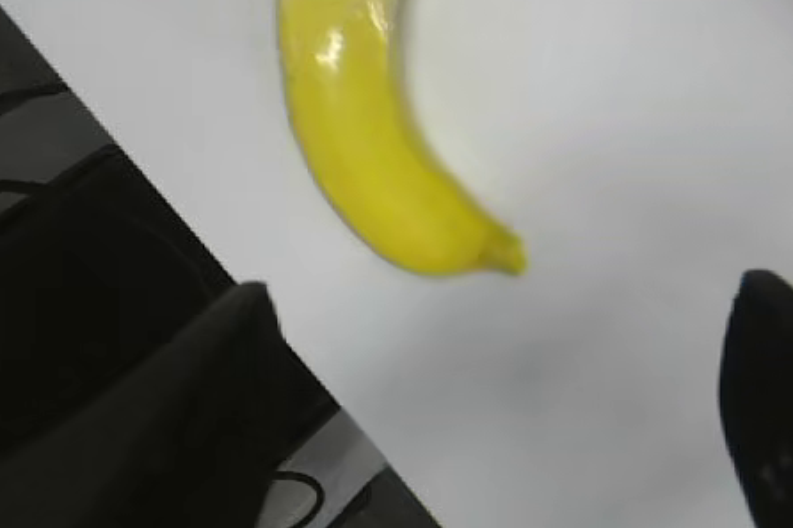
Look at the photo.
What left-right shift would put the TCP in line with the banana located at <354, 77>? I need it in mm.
43 left
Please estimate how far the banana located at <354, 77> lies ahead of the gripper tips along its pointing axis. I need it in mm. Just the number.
150
